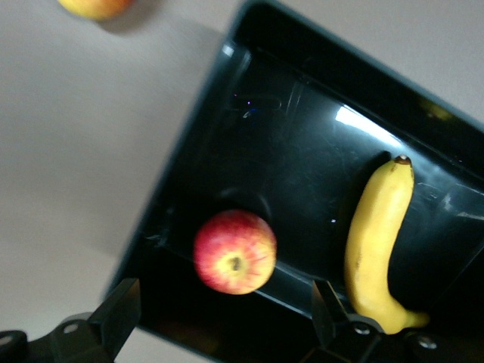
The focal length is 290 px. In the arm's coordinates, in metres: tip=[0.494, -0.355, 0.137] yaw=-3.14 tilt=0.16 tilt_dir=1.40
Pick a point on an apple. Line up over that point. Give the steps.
Apple: pixel (235, 252)
Where the gripper would land: (234, 238)
Offset right in the image ≈ 0.001 m
Offset up in the image ≈ -0.011 m
Image right, in the arm's axes = (cos(yaw), sin(yaw)) = (cos(-3.14), sin(-3.14)) = (-1.000, -0.002)
Image up, in the arm's axes = (-sin(yaw), cos(yaw)) = (0.002, -1.000)
Move = offset right × image right + offset up × image up = 0.001 × (-1.000, -0.002) + (-0.011) × (0.002, -1.000) = (-0.001, 0.011) m
Goal = tip + move = (0.494, -0.355) + (-0.001, 0.011) = (0.493, -0.344) m
Distance to move = √((-0.001)² + 0.011²) = 0.011 m
Lined up before the move (within 0.02 m)? 0.011 < 0.02, so yes
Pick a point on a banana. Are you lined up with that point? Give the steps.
Banana: pixel (376, 235)
Where the gripper would land: (234, 238)
Offset right in the image ≈ 0.126 m
Offset up in the image ≈ -0.009 m
Image right, in the arm's axes = (cos(yaw), sin(yaw)) = (cos(-3.14), sin(-3.14)) = (-1.000, -0.002)
Image up, in the arm's axes = (-sin(yaw), cos(yaw)) = (0.002, -1.000)
Move = offset right × image right + offset up × image up = 0.126 × (-1.000, -0.002) + (-0.009) × (0.002, -1.000) = (-0.126, 0.009) m
Goal = tip + move = (0.494, -0.355) + (-0.126, 0.009) = (0.368, -0.346) m
Distance to move = √((-0.126)² + 0.009²) = 0.126 m
Lined up (within 0.02 m)? 0.126 ≥ 0.02, so no
